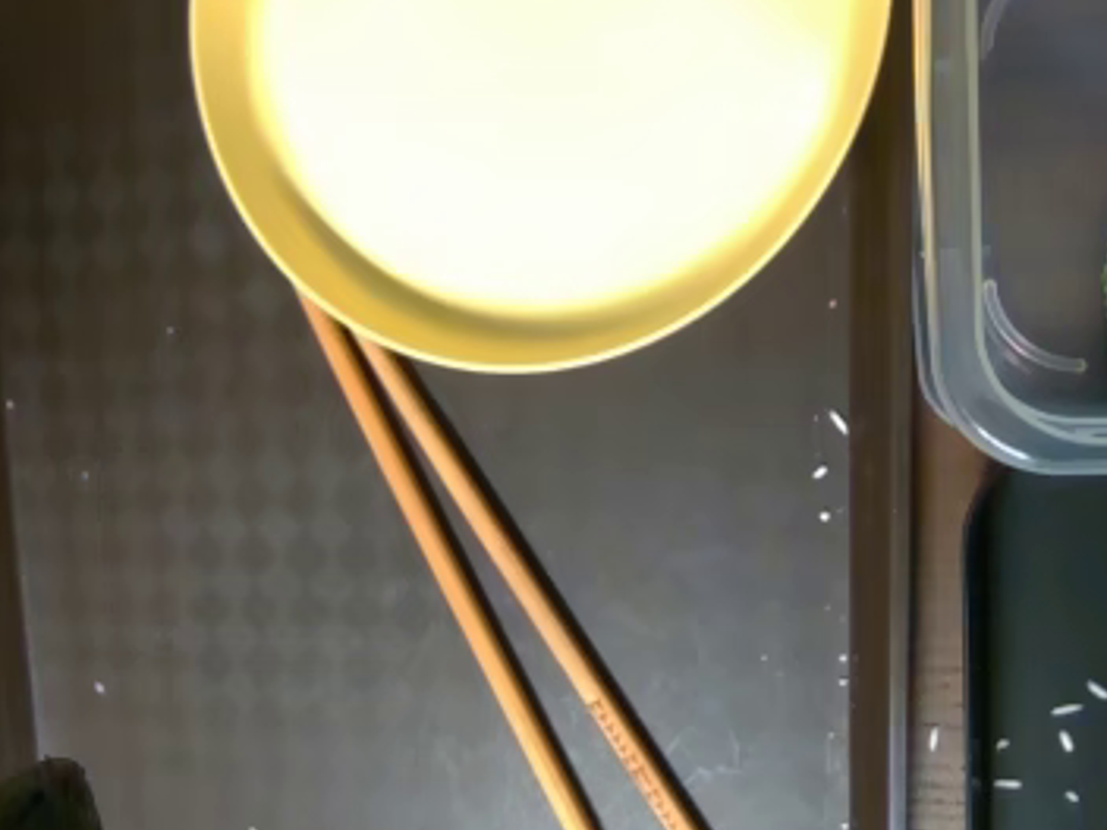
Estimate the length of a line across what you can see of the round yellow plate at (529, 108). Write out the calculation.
True size ~ 17.2 cm
Opposite edges: (212, 146), (847, 146)
Size in pixels = 847 - 212 = 635 px
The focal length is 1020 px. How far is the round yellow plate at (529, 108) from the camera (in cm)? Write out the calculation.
Depth = focal length * true size / size in pixels = 1020 * 17.2 / 635 = 27.6 cm
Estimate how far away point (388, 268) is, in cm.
29.4
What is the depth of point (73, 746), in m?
0.347
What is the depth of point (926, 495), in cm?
26.4
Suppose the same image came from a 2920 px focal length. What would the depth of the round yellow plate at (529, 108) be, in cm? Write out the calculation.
Depth = focal length * true size / size in pixels = 2920 * 17.2 / 635 = 79.1 cm
